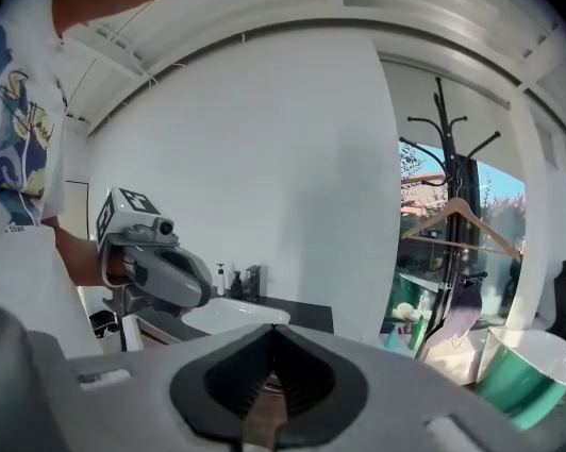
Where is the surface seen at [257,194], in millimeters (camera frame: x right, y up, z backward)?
(-128, 166, -816)

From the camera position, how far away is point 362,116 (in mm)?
704

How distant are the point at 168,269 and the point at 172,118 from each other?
145.1 cm

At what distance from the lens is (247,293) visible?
76.2 cm

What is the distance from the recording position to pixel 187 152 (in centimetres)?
93.7

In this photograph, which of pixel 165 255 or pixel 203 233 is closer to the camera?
pixel 165 255

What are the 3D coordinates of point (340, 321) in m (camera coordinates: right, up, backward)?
(0.301, -0.480, -0.706)

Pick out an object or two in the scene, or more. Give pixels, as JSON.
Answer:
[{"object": "clothes hanger", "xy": [458, 205]}]

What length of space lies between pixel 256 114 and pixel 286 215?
616mm

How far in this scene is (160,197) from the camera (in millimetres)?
990

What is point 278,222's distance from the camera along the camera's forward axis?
0.790m

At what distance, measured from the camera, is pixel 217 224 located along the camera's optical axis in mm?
868

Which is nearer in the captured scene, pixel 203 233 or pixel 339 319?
pixel 339 319

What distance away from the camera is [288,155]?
78.4cm

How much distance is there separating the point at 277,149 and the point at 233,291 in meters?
0.768

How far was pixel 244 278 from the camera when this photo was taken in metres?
0.768

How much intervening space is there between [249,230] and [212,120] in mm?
767

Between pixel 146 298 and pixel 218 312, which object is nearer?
pixel 146 298
